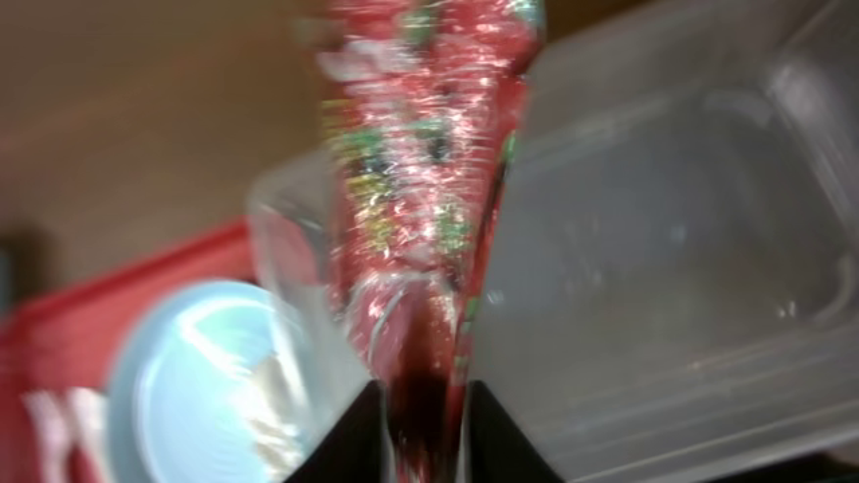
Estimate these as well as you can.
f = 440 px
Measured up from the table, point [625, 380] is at 0 mm.
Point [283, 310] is 100 mm above the table.
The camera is 292 mm above the table.
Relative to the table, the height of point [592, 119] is 17 mm.
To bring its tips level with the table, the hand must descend 195 mm.
